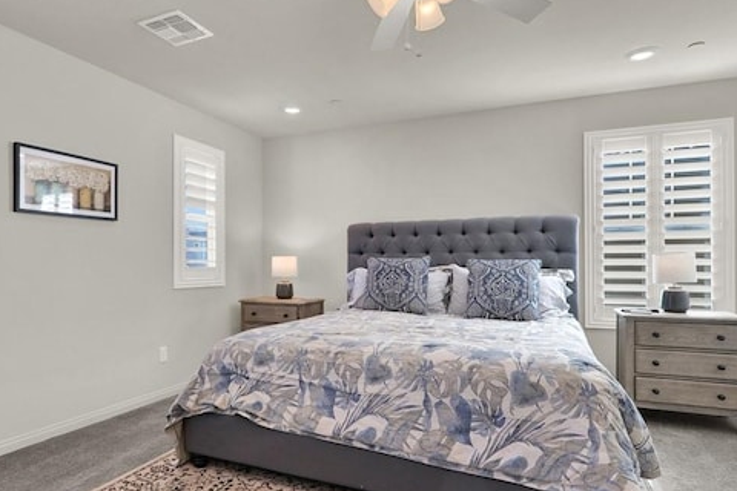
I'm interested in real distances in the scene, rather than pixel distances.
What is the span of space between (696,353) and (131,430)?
13.2 ft

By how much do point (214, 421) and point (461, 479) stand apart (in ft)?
4.32

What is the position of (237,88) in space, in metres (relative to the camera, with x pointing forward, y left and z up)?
(3.83, 1.10, 1.29)

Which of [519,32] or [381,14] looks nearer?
[381,14]

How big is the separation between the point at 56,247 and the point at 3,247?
0.35 meters

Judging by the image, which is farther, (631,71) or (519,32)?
(631,71)

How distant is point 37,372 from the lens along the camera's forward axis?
112 inches

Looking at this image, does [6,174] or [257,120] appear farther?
[257,120]

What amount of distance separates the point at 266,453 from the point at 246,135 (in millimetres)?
3719

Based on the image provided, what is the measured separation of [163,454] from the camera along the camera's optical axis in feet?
8.77

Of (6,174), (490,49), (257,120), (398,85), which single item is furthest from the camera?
(257,120)

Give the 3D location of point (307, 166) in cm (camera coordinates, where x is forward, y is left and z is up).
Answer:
(526, 70, 88)

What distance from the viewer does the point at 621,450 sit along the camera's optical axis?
183 cm

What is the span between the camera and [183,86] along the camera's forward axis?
12.4 ft

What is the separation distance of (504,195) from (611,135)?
969 mm

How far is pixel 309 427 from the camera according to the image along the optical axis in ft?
7.32

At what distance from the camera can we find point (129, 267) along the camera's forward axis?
141 inches

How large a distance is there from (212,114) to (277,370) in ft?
10.1

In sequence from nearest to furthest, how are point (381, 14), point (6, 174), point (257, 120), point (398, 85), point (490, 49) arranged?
point (381, 14), point (6, 174), point (490, 49), point (398, 85), point (257, 120)

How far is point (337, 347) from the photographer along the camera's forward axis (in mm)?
2336

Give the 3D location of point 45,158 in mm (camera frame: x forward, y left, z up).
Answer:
(2939, 2152, 576)

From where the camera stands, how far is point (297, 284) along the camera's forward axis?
5.23m

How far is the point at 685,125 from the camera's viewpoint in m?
4.08
